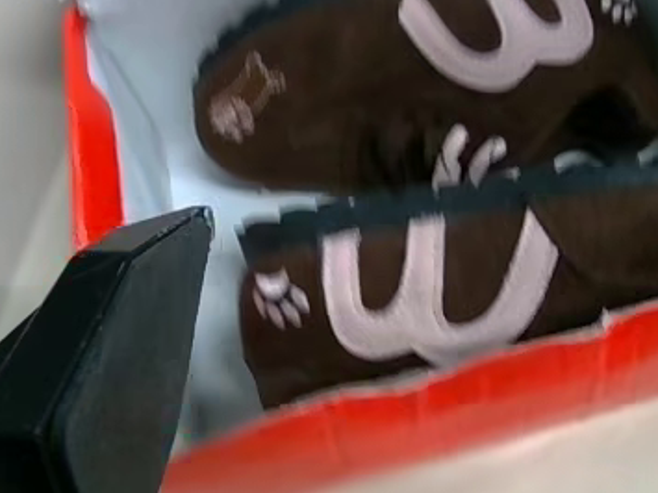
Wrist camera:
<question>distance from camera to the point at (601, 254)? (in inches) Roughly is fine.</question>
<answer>7 inches.</answer>
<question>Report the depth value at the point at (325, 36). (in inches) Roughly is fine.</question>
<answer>9 inches.</answer>
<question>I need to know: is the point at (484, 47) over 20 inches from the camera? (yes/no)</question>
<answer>No.</answer>
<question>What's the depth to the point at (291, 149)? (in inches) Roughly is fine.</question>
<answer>10 inches.</answer>
